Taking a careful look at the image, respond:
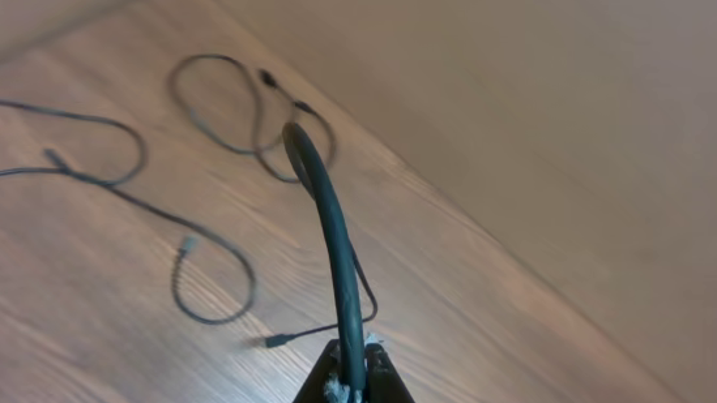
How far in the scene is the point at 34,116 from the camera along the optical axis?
559mm

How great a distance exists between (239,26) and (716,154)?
2.379 feet

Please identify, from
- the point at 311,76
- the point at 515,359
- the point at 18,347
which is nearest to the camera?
the point at 18,347

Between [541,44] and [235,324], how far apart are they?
51.5cm

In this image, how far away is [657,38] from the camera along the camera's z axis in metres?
0.443

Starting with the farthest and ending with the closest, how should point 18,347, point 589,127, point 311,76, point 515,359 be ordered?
point 311,76
point 515,359
point 589,127
point 18,347

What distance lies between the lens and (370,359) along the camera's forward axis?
79 mm

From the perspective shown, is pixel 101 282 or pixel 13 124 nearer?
pixel 101 282

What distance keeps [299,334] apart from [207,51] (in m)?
0.481

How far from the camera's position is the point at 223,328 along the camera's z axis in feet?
1.763

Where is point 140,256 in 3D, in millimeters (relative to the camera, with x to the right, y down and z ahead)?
(-277, 70, 536)

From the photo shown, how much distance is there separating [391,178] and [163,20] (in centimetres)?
45.8

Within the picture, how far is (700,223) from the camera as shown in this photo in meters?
0.543

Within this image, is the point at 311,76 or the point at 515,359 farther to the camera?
the point at 311,76

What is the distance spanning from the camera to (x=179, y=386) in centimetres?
49.2

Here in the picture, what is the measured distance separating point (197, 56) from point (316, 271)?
402 millimetres

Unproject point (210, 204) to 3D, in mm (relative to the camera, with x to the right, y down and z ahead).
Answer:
(-208, 4, 600)

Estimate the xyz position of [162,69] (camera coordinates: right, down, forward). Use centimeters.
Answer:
(-30.3, -20.4, 66.0)

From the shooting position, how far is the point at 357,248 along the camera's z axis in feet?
2.162

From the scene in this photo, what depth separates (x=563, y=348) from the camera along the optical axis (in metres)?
0.729

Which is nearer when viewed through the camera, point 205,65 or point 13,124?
point 13,124

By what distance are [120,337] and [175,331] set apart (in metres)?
0.059

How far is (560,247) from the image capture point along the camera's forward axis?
695mm
